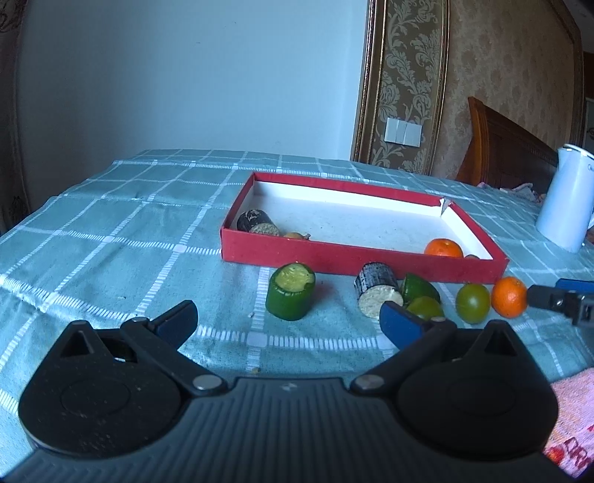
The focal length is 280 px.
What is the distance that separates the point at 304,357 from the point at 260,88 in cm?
83.8

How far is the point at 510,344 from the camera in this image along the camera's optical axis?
6.7 centimetres

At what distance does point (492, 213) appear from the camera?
501 mm

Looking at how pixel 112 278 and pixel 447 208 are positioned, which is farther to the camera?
pixel 447 208

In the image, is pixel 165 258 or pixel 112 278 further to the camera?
pixel 165 258

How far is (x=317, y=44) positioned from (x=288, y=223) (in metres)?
0.760

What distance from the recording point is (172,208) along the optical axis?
1.106 feet

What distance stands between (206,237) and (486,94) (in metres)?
1.470

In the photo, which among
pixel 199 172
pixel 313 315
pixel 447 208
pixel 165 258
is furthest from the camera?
pixel 199 172

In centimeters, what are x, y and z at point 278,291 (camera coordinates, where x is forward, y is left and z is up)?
(18.5, 0.7, -3.7)

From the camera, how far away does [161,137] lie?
2.555ft

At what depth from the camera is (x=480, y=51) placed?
2.851 ft

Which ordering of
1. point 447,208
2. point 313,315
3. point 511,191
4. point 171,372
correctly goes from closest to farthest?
point 171,372 < point 313,315 < point 447,208 < point 511,191

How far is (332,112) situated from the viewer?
883 millimetres

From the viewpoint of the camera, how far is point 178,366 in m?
0.066

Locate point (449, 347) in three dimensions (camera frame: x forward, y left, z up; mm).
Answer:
(82, -58, -40)

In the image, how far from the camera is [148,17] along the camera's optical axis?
1.892 ft

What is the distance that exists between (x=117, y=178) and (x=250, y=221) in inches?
13.72

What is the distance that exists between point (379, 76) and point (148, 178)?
784 mm

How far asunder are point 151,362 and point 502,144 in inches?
61.69

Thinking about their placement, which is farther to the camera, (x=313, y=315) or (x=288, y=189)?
(x=288, y=189)

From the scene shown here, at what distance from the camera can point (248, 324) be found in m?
0.185

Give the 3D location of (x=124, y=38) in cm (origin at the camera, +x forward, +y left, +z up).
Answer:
(58.5, 51.6, 61.8)
